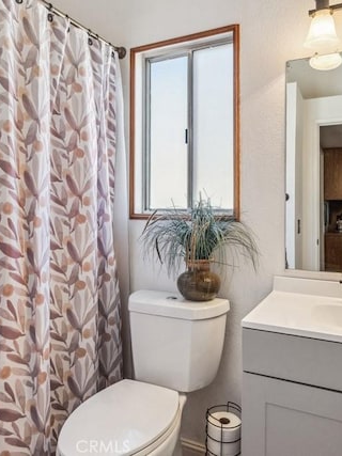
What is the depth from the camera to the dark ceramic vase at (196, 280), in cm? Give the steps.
Edge pixels: (176, 281), (220, 281)
Physical size across the line of sight ≈ 19.5 cm
Apparent size = 220 - 176 = 44 px
Focal length ≈ 360 px
Depth = focal length × physical size / apparent size = 360 × 19.5 / 44 = 159.5 cm
